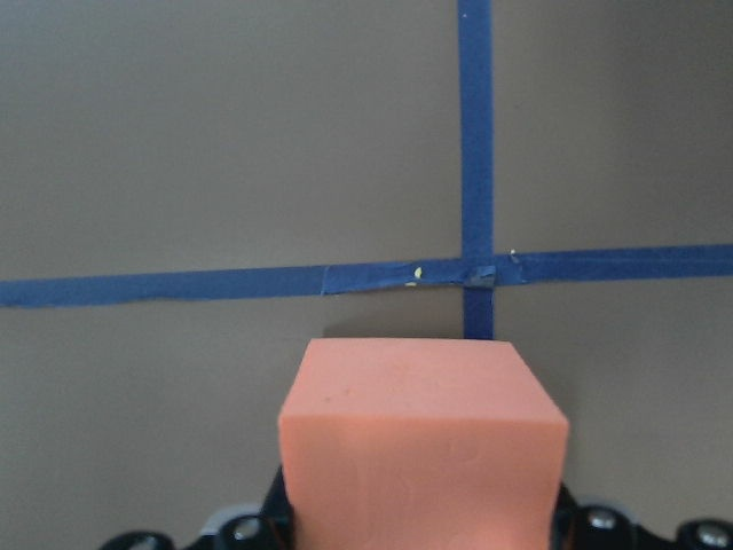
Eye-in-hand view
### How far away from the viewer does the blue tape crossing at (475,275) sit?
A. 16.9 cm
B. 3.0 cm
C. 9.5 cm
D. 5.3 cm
A

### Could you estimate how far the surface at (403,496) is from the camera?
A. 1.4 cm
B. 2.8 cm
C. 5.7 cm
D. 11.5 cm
D

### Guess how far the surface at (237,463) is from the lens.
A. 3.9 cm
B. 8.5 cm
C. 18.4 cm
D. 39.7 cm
C

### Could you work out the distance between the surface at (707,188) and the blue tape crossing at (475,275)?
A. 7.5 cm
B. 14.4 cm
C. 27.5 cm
A

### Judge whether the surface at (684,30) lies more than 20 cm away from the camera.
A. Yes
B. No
B

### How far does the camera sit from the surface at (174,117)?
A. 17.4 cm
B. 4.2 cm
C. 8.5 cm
A

